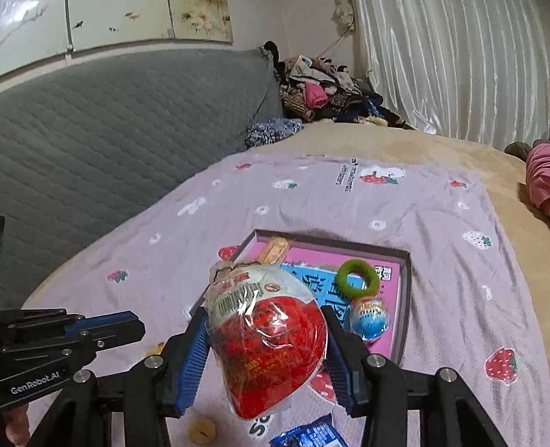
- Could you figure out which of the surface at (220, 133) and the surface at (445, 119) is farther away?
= surface at (445, 119)
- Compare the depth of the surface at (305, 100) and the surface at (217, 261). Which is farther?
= surface at (305, 100)
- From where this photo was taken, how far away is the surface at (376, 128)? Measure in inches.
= 52.7
